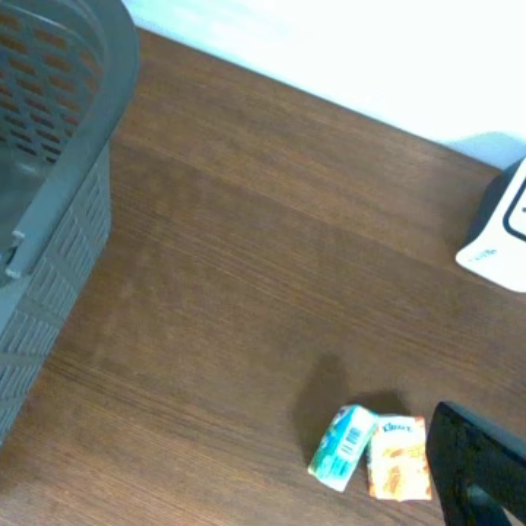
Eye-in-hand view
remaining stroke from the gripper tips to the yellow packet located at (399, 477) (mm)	245
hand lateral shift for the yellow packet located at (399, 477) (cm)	right 19.1
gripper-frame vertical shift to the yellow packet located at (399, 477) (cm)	down 30.9
